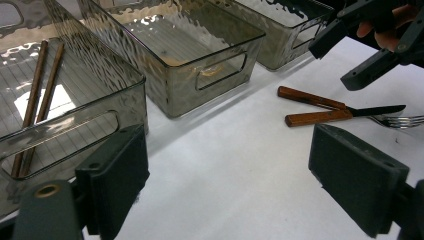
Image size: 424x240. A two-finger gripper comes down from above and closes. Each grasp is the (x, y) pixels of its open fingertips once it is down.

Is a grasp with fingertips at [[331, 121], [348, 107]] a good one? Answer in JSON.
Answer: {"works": false, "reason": "finger_hits_object"}

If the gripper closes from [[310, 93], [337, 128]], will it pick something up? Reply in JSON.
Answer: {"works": true}

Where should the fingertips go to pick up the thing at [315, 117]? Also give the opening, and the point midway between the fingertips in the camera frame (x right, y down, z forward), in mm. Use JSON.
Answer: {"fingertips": [[327, 97], [346, 130]], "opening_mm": 66, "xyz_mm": [178, -11, 309]}

